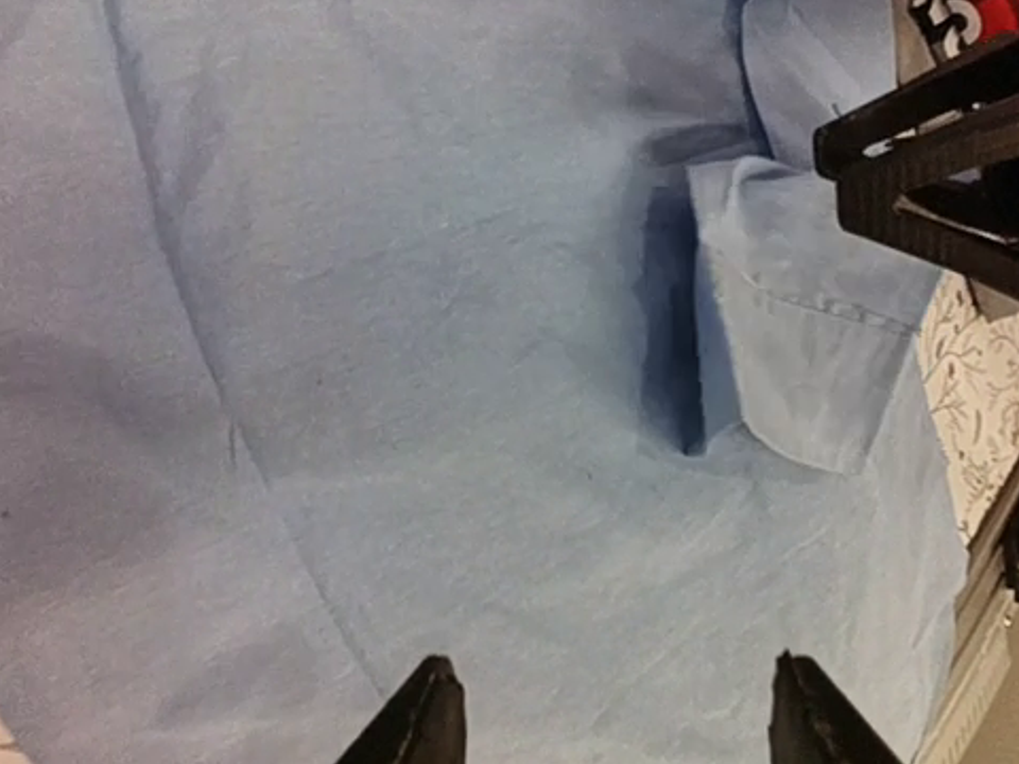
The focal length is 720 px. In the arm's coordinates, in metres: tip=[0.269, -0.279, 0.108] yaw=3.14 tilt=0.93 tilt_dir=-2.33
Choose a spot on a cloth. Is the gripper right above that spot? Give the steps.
Cloth: at (340, 119)
Where the gripper would land: (344, 576)
Error right in the picture ≈ -0.009 m
Error up in the picture ≈ 0.121 m
Picture right, in the arm's axes = (cos(yaw), sin(yaw)) = (cos(3.14), sin(3.14)) = (-1.000, 0.002)
Picture up, in the arm's axes = (-sin(yaw), cos(yaw)) = (-0.002, -1.000)
Move = error right × picture right + error up × picture up = -0.009 × (-1.000, 0.002) + 0.121 × (-0.002, -1.000) = (0.009, -0.121) m
New position = tip + move = (0.269, -0.279) + (0.009, -0.121) = (0.278, -0.400) m
Distance to move = √(0.009² + (-0.121)²) = 0.121 m
Lined up (within 0.02 m)? 0.121 ≥ 0.02, so no
